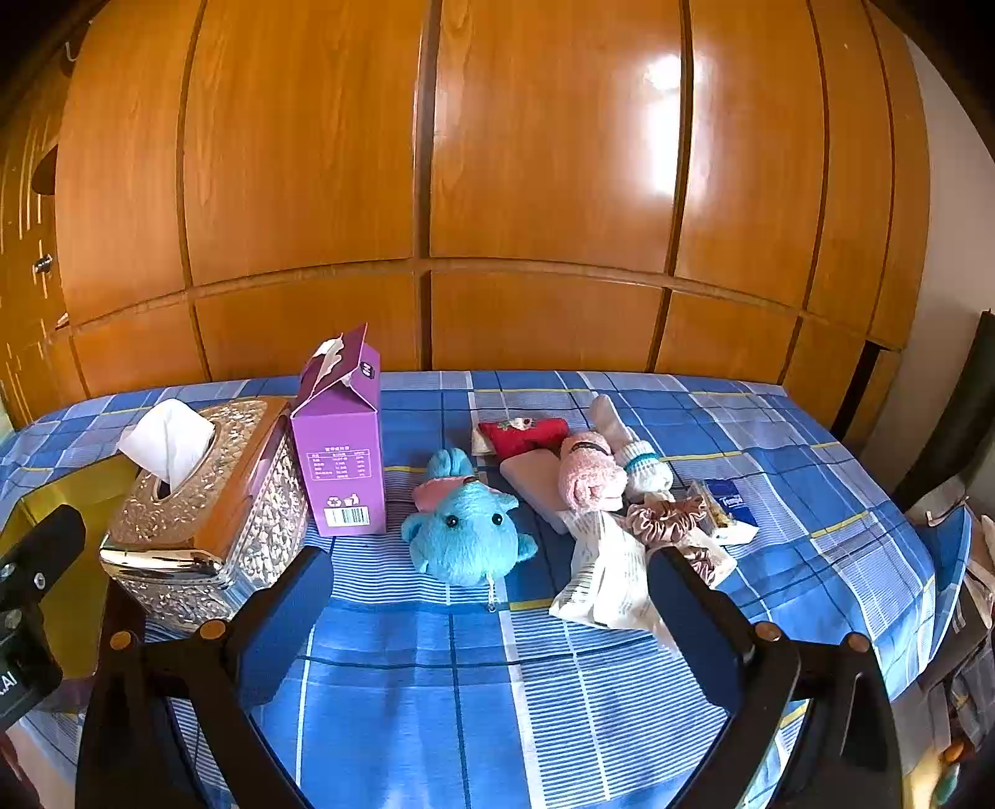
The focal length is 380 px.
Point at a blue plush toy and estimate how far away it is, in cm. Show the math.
Position in the image: (464, 540)
Edges: (424, 572), (496, 490)
Apparent size = √((496 − 424)² + (572 − 490)²) = 109 px
True size ≈ 7.5 cm
Depth = focal length × true size / apparent size = 380 × 7.5 / 109 = 26.1 cm
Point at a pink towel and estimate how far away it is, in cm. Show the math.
Position in the image: (592, 481)
Edges: (559, 472), (624, 472)
Apparent size = 624 − 559 = 65 px
True size ≈ 5.2 cm
Depth = focal length × true size / apparent size = 380 × 5.2 / 65 = 30.4 cm
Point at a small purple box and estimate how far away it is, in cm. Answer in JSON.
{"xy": [336, 406], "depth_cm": 23.4}
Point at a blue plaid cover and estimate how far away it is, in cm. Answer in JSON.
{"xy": [412, 697], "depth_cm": 18.7}
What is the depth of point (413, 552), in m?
0.254
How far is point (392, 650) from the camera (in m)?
0.213
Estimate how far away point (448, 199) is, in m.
0.442
